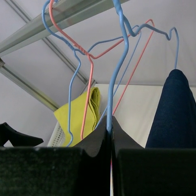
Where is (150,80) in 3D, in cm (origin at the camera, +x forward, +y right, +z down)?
(72.9, 24.3, -8.3)

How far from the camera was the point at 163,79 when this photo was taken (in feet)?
2.20

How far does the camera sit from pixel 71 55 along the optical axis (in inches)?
36.54

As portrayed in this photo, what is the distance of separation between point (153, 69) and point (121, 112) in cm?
24.0

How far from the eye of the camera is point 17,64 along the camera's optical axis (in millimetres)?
824

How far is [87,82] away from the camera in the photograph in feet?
3.43

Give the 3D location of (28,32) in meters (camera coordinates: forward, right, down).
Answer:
(0.302, -0.127, -0.120)

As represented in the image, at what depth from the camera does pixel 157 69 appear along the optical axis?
646 millimetres

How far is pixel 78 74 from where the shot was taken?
3.428 feet

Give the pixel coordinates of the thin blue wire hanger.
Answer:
(121, 60)

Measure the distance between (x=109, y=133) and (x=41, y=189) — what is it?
0.08 meters

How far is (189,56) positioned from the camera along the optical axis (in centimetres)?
50.9

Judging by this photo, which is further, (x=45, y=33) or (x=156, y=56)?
(x=156, y=56)

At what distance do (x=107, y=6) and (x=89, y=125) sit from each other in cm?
47.8

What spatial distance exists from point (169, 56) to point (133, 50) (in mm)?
142

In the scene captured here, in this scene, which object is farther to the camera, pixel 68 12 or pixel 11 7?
pixel 11 7

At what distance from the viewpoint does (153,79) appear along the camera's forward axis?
710 mm

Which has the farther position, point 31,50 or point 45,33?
point 31,50
